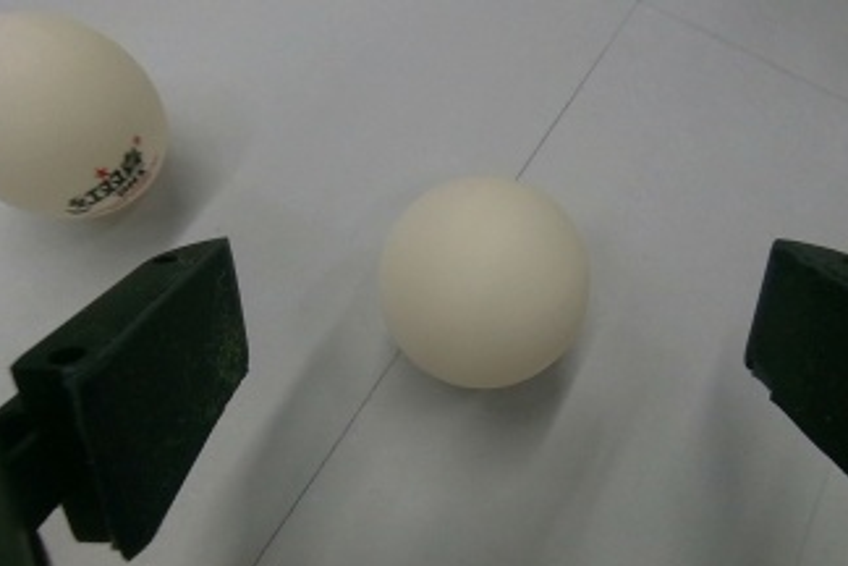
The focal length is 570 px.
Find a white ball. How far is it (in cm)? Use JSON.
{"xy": [485, 258], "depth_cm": 9.2}
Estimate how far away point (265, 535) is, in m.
0.11
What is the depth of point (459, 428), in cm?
11.9
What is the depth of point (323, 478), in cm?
11.3
